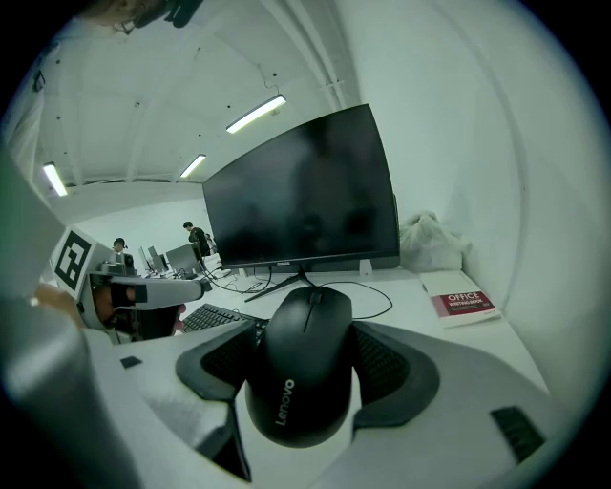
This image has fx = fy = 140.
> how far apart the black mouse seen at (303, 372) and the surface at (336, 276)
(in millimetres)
~437 mm
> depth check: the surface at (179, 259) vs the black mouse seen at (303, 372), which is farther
the surface at (179, 259)
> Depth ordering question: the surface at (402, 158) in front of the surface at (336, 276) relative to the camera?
no
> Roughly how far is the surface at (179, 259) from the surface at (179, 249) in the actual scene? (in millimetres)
~115 mm
